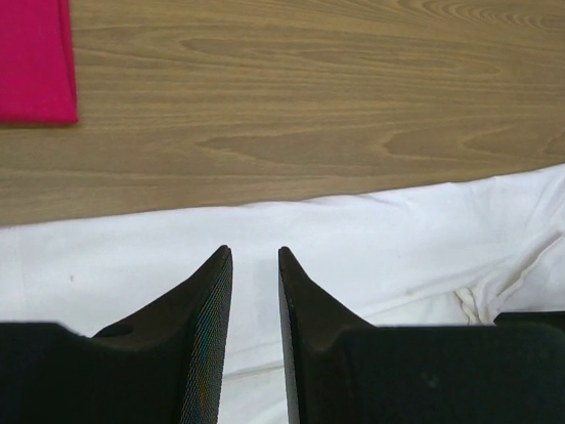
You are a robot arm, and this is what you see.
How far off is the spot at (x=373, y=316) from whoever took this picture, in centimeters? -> Its depth is about 37.0 centimeters.
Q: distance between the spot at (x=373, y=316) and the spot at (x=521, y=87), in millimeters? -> Best guess: 363 millimeters.
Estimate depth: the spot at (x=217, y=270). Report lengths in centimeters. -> Around 11.4 centimeters.
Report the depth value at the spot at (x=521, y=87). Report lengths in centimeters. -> About 50.9 centimeters.
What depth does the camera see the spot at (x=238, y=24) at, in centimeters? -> It's roughly 37.3 centimeters from the lens.
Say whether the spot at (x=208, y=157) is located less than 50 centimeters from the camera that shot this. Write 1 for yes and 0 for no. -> 1
